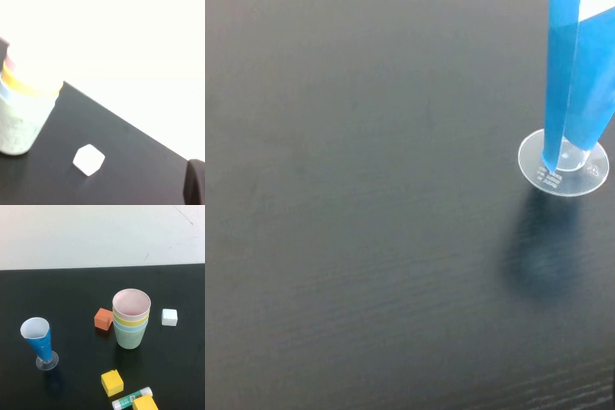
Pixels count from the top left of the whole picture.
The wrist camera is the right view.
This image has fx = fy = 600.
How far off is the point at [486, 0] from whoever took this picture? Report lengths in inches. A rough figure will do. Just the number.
18

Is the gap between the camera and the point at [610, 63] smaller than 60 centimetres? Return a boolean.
True

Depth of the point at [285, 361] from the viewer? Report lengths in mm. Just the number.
277

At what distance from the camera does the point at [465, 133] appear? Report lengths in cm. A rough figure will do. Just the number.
37

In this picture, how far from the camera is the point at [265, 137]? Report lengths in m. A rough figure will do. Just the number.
0.36

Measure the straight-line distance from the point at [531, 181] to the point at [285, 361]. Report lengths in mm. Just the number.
163

